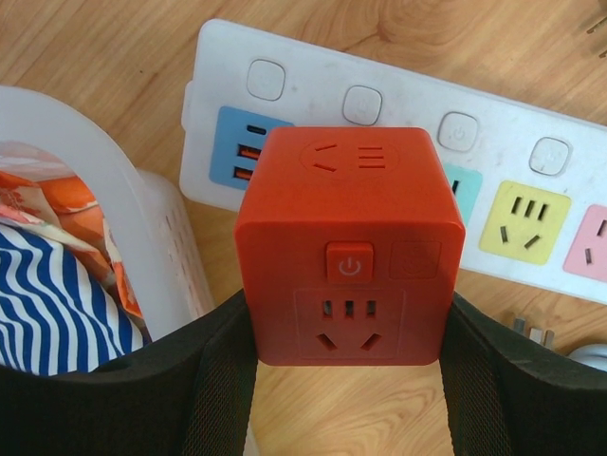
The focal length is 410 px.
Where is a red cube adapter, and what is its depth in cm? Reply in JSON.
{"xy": [350, 232], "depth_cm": 9.9}
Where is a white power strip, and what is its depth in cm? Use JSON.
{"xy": [593, 180], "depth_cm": 17.9}
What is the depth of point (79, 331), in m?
0.18
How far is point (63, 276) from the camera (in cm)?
16.7
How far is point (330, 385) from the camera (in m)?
0.25
